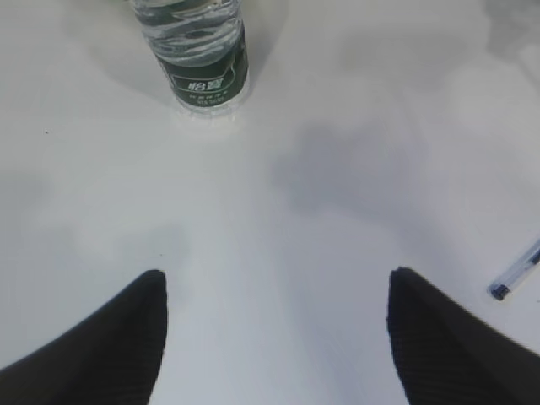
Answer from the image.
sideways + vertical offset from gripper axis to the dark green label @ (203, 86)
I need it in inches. Left: 1.9 inches, up: 1.5 inches.
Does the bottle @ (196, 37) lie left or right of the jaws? Left.
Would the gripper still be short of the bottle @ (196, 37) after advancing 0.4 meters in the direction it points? No.
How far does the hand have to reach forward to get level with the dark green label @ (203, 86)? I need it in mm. 179 millimeters.
